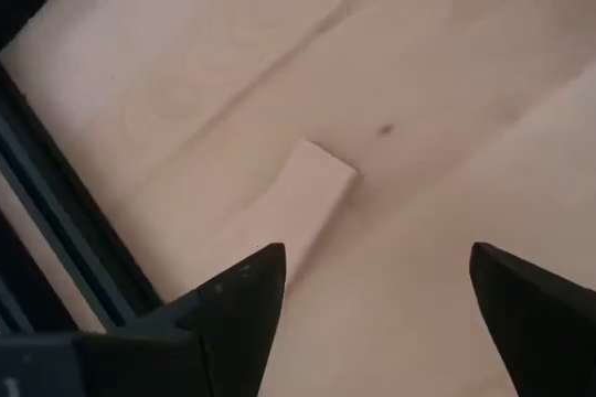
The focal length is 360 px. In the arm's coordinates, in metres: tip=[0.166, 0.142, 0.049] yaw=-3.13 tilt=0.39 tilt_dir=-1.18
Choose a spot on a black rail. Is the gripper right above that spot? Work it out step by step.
Black rail: at (60, 221)
Spot straight below the gripper: (390, 244)
Gap right in the picture ≈ -0.166 m
Gap up in the picture ≈ 0.011 m
Picture right, in the arm's axes = (cos(yaw), sin(yaw)) = (cos(-3.13), sin(-3.13)) = (-1.000, -0.012)
Picture up, in the arm's axes = (-sin(yaw), cos(yaw)) = (0.012, -1.000)
Move = gap right × picture right + gap up × picture up = -0.166 × (-1.000, -0.012) + 0.011 × (0.012, -1.000) = (0.166, -0.009) m
Target = tip + move = (0.166, 0.142) + (0.166, -0.009) = (0.332, 0.133) m
Distance to move = √(0.166² + (-0.009)²) = 0.166 m
Lined up (within 0.02 m)? 0.166 ≥ 0.02, so no
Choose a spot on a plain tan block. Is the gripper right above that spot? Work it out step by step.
Plain tan block: at (314, 199)
Spot straight below the gripper: (390, 244)
Gap right in the picture ≈ -0.036 m
Gap up in the picture ≈ 0.021 m
Picture right, in the arm's axes = (cos(yaw), sin(yaw)) = (cos(-3.13), sin(-3.13)) = (-1.000, -0.012)
Picture up, in the arm's axes = (-sin(yaw), cos(yaw)) = (0.012, -1.000)
Move = gap right × picture right + gap up × picture up = -0.036 × (-1.000, -0.012) + 0.021 × (0.012, -1.000) = (0.036, -0.021) m
Target = tip + move = (0.166, 0.142) + (0.036, -0.021) = (0.202, 0.121) m
Distance to move = √(0.036² + (-0.021)²) = 0.042 m
Lined up (within 0.02 m)? 0.042 ≥ 0.02, so no
